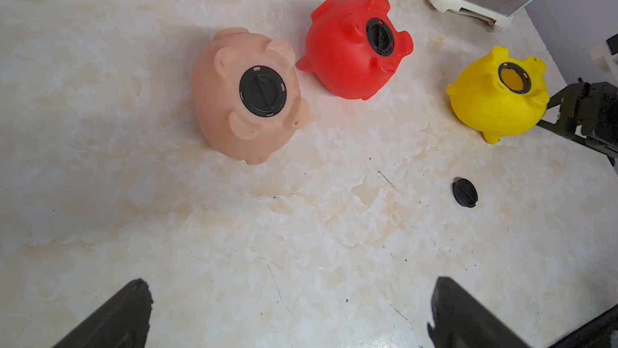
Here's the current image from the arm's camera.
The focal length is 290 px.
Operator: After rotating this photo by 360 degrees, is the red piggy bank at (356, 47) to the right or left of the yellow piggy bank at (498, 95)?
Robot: Left.
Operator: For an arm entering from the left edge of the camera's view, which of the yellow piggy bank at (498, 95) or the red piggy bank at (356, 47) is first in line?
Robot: The red piggy bank.
